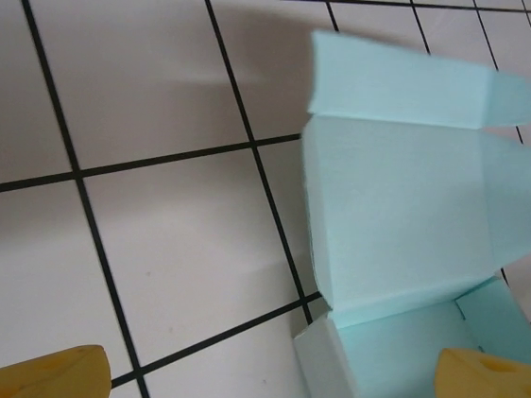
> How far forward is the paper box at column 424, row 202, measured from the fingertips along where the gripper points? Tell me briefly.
Around 14.0 cm forward.
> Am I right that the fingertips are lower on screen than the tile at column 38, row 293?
Yes.
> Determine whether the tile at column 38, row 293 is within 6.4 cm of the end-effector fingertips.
no
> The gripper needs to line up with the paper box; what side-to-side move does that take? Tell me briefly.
Looks like 9.3 cm right.
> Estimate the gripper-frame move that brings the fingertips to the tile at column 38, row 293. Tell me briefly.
It's 10.3 cm left, 2.7 cm down and 6.6 cm forward.
